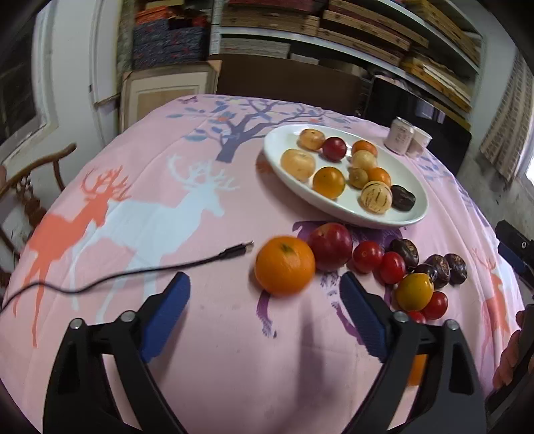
Width-wise, the big orange at [284, 267] comes in at 4 centimetres.
Relative to the camera, the big orange at [284, 267] sits at a depth of 13 centimetres.
From the viewpoint of this photo, the white plate is 30 centimetres away.
